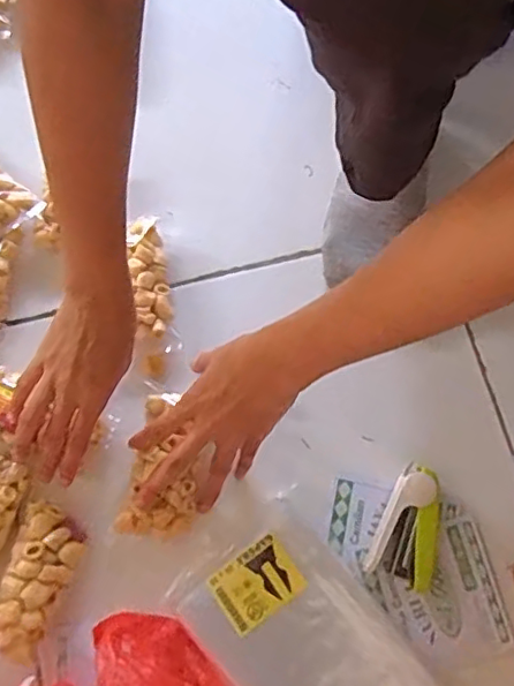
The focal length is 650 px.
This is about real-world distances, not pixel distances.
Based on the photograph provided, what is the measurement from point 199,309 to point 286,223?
113 millimetres

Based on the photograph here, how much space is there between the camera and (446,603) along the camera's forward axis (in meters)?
0.524

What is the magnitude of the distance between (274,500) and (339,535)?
0.059 meters

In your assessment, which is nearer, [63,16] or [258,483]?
[63,16]

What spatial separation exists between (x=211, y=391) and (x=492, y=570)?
263 mm

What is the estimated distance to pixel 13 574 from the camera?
0.486 m

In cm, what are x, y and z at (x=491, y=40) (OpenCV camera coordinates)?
(10.0, -13.1, 27.5)

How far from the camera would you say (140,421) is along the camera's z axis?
0.526m

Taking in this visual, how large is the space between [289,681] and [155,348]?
26.9 cm

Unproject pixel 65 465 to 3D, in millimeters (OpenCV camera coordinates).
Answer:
(-149, 92, 498)

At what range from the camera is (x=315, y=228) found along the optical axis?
583 mm

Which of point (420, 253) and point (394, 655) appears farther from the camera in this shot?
point (394, 655)

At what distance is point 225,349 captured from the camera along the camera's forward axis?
471 mm

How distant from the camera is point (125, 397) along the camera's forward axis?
523 mm

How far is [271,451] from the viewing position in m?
0.531

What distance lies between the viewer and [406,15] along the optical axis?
267mm

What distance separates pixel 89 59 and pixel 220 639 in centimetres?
41.4

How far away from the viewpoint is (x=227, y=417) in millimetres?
458

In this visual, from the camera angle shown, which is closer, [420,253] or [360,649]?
[420,253]

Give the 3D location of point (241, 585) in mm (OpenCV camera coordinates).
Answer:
(-14, 181, 507)

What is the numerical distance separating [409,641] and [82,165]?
420mm
